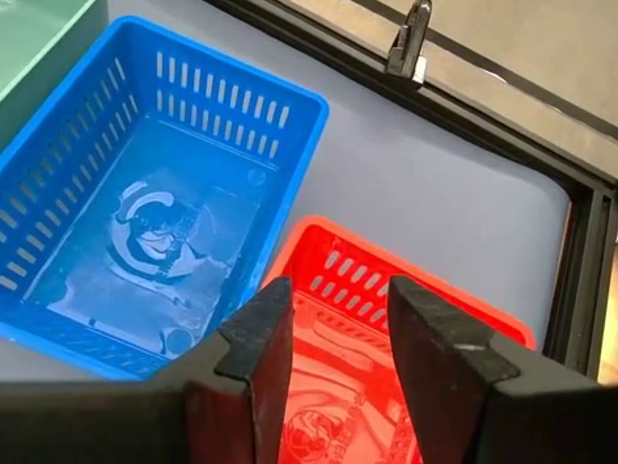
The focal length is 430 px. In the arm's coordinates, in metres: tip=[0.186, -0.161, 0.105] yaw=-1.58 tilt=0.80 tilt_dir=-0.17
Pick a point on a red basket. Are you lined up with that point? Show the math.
Red basket: at (369, 319)
Spot straight below the gripper: (285, 358)
Error right in the picture ≈ 0.042 m
Error up in the picture ≈ 0.019 m
Picture right, in the arm's axes = (cos(yaw), sin(yaw)) = (cos(-1.58), sin(-1.58)) = (-0.009, -1.000)
Picture up, in the arm's axes = (-sin(yaw), cos(yaw)) = (1.000, -0.009)
Move = error right × picture right + error up × picture up = 0.042 × (-0.009, -1.000) + 0.019 × (1.000, -0.009) = (0.019, -0.042) m
New position = tip + move = (0.186, -0.161) + (0.019, -0.042) = (0.205, -0.203) m
Distance to move = √(0.019² + (-0.042)²) = 0.046 m
Lined up (within 0.02 m)? 0.046 ≥ 0.02, so no
